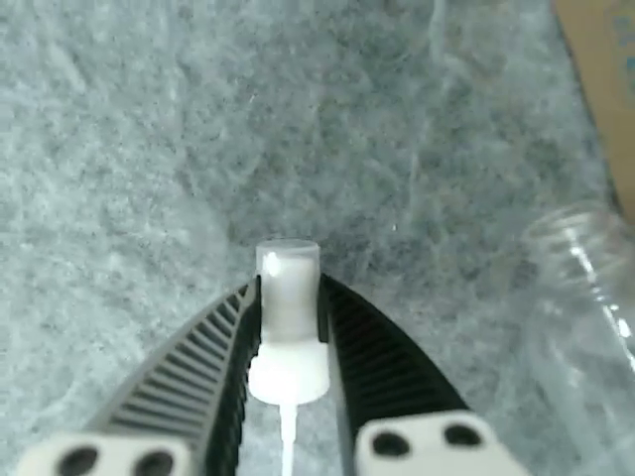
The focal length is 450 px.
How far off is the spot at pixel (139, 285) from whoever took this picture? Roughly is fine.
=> 14 centimetres
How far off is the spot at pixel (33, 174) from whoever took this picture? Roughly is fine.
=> 14 centimetres
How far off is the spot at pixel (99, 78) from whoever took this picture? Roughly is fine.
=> 13 centimetres
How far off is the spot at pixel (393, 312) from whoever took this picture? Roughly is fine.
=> 14 centimetres
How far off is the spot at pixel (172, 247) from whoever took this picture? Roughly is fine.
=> 14 centimetres
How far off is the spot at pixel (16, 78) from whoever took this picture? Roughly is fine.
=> 13 centimetres
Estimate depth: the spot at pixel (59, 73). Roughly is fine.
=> 13 centimetres
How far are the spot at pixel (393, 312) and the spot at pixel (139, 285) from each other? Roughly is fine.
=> 8 centimetres
